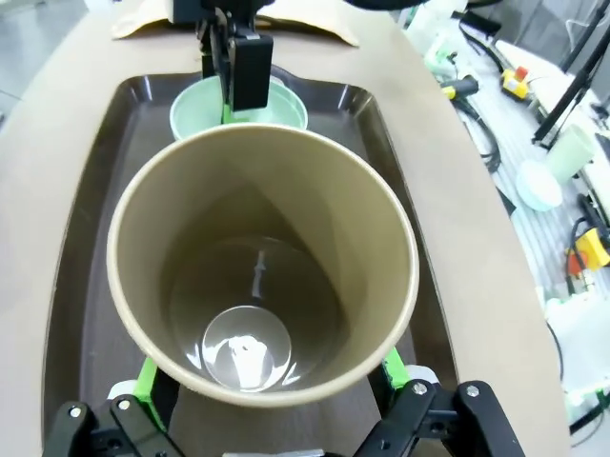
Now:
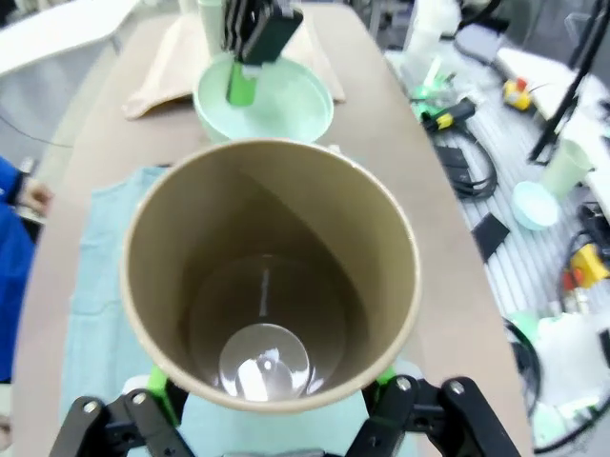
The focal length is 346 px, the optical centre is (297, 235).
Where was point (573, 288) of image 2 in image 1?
[580, 271]
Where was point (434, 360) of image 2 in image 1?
[474, 322]
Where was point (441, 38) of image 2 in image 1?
[453, 13]
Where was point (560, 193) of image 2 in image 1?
[563, 178]
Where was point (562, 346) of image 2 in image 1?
[580, 324]
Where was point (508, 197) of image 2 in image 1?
[511, 175]
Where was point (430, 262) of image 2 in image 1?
[460, 213]
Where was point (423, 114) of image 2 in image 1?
hidden
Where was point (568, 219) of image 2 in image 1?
[567, 206]
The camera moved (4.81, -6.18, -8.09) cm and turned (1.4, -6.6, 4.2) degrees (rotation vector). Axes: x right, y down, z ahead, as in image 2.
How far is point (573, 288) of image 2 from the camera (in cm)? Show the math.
Match in image 1: (580, 271)
Lens distortion: too large to triangulate
Estimated depth ≈ 48.9 cm
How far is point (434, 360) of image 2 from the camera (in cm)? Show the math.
Match in image 1: (474, 322)
Lens distortion: too large to triangulate
Estimated depth ≈ 33.5 cm
